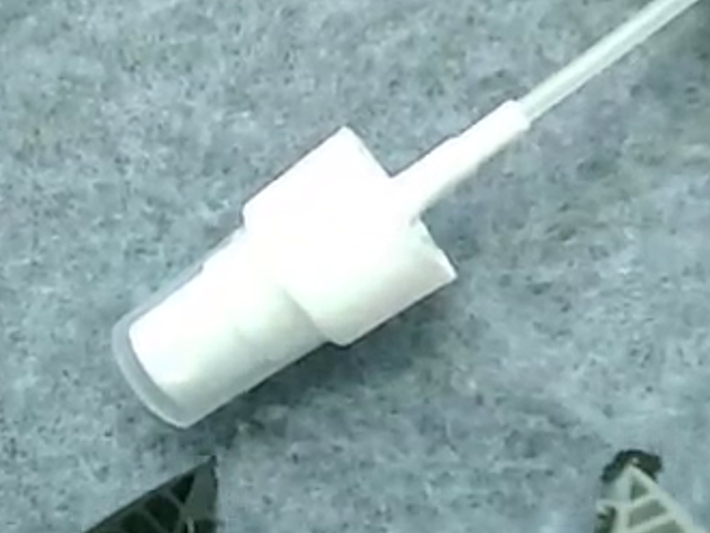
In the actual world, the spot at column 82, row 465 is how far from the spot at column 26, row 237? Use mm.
33 millimeters
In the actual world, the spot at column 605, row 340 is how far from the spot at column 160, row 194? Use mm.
63 millimeters
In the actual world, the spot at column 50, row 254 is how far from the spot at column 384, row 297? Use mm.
51 millimeters
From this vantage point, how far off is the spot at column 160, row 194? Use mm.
134 millimeters
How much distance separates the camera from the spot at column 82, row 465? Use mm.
132 millimeters
